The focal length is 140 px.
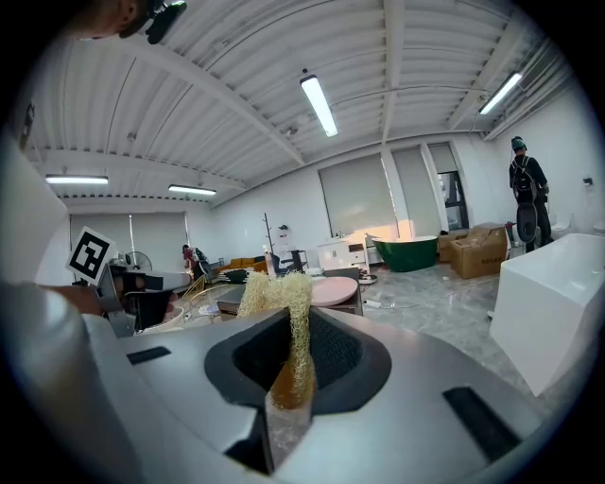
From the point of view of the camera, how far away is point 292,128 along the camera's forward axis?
171.7 centimetres

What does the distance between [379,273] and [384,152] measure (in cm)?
266.6

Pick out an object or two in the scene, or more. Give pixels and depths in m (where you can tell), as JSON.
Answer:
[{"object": "plate", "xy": [333, 288], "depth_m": 0.617}, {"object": "scrubber", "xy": [284, 311]}]

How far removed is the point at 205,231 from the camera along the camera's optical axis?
4.426m

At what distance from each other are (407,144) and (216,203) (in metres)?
5.807

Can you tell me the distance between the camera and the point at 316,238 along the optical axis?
11.295 ft

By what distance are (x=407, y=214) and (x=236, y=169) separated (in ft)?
13.316

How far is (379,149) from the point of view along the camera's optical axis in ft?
8.963

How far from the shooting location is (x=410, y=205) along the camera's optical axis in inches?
104.70

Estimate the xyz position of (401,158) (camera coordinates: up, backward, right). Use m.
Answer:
(1.854, -2.626, 2.268)

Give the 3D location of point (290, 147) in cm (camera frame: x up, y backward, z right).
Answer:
(179.7, -252.5, -22.6)

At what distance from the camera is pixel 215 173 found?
2.914 meters

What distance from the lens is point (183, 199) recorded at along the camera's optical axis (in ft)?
12.387

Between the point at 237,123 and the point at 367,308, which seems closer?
the point at 367,308

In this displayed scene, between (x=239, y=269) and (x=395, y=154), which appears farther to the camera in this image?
(x=239, y=269)

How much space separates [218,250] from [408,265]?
5600mm

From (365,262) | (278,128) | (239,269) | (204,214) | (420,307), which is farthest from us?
(204,214)

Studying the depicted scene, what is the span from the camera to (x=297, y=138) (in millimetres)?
2454
